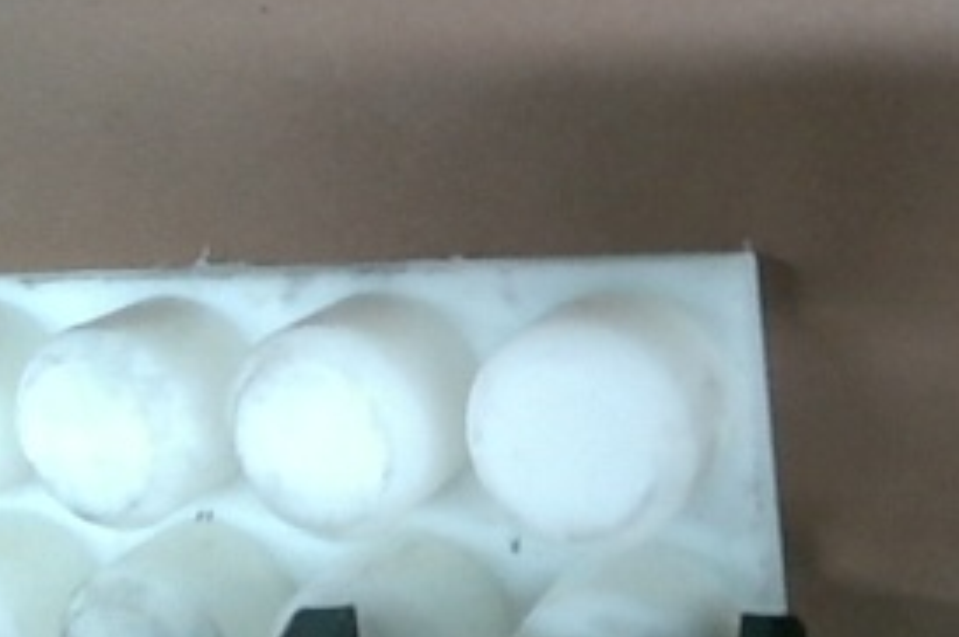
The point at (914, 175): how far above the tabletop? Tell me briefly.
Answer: The point at (914, 175) is 0.0 centimeters above the tabletop.
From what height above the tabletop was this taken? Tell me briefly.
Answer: The camera is 15.8 centimeters above the tabletop.
